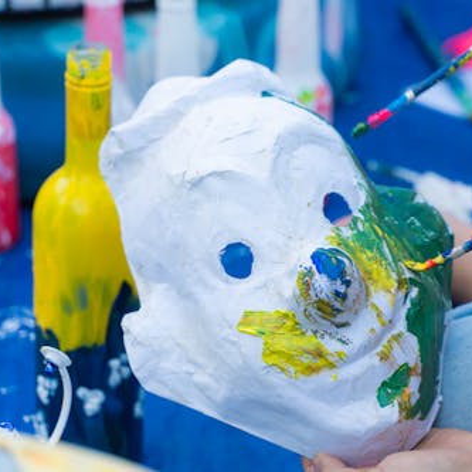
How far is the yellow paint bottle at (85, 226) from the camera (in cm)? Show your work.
Endpoints: (79, 46), (87, 447)
True size ≈ 28.7 cm
Apparent size = sqrt((87 - 79)^2 + (447 - 46)^2) = 401 px
Focal length ≈ 2440 px
Distance from the camera = focal length * true size / apparent size = 2440 * 28.7 / 401 = 174.6 cm
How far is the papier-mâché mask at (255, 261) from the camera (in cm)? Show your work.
Endpoints: (270, 70), (270, 456)
True size ≈ 26.0 cm
Apparent size = 456 - 70 = 386 px
Distance from the camera = focal length * true size / apparent size = 2440 * 26.0 / 386 = 164.4 cm
